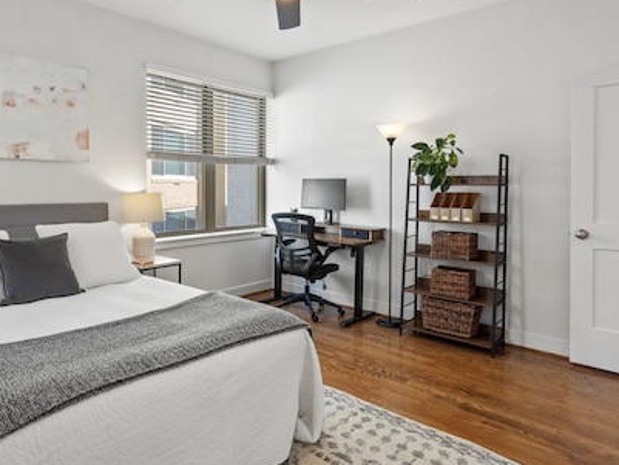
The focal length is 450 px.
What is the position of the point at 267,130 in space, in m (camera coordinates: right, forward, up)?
(-0.50, 5.17, 1.19)

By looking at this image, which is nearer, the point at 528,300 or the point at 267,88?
the point at 528,300

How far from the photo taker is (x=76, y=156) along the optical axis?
323 cm

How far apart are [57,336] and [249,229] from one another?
332 cm

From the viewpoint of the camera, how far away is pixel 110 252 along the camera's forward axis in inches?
111

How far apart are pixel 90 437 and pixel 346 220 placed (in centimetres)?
369

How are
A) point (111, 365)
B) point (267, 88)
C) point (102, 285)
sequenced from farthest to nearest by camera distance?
point (267, 88)
point (102, 285)
point (111, 365)

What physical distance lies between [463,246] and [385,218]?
2.91 ft

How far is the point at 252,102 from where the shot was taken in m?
4.99

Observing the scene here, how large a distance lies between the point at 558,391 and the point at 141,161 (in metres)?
3.39

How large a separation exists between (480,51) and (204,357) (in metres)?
3.42

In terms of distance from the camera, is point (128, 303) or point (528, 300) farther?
point (528, 300)

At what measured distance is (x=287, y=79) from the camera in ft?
16.5

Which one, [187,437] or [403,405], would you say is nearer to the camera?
[187,437]

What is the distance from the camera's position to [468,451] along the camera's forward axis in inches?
93.9

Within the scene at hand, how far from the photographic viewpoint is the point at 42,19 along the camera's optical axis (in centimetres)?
294

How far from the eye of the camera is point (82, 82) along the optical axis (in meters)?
3.21

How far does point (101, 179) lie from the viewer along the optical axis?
345 cm

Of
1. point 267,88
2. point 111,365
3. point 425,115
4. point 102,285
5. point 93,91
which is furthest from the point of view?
point 267,88

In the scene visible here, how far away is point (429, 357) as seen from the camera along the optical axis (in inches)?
142

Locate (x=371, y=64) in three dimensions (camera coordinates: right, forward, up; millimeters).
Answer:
(577, 4448, 1649)

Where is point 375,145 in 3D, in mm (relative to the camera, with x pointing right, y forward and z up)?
(616, 4518, 855)

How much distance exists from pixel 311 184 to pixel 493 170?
1663 millimetres
